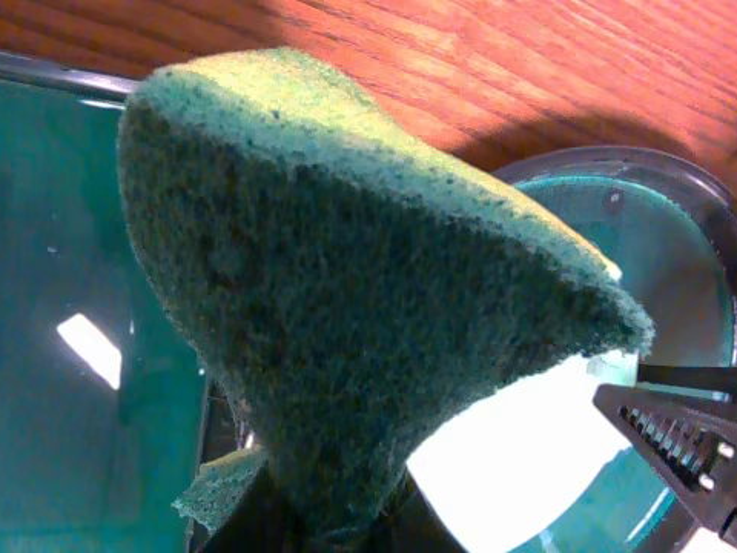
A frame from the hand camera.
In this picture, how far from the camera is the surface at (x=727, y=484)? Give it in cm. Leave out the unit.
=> 24.1
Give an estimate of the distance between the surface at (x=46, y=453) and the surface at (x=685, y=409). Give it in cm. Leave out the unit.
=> 29.1
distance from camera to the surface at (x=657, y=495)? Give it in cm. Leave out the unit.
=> 38.3
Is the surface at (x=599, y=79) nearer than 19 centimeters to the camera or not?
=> no
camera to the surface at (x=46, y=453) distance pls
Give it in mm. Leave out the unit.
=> 199
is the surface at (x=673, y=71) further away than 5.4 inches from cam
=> yes
